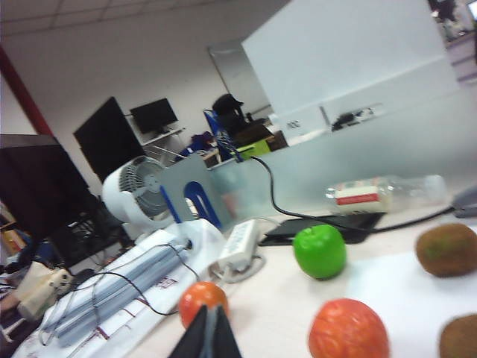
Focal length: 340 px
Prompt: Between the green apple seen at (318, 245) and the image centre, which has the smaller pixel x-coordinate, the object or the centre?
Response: the centre

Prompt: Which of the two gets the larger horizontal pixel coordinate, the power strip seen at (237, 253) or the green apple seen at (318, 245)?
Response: the green apple

